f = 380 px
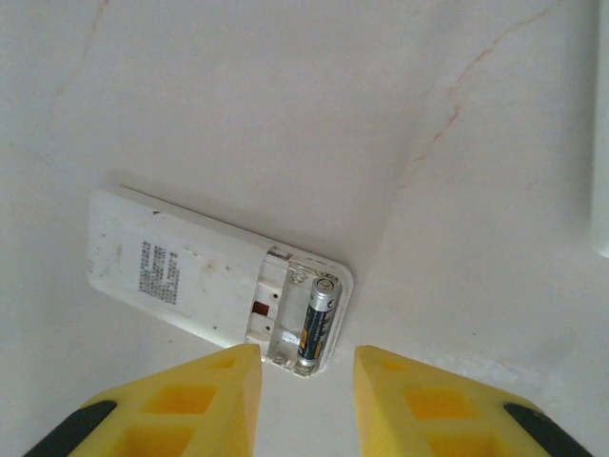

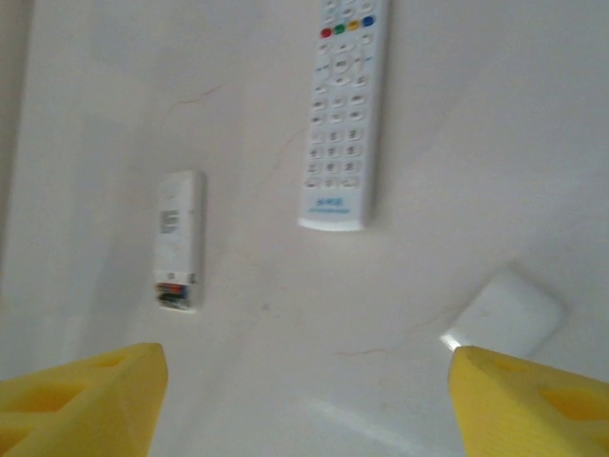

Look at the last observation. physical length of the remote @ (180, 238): 126 mm.
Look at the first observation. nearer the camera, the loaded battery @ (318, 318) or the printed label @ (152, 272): The loaded battery.
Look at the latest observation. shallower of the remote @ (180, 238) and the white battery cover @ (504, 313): The white battery cover.
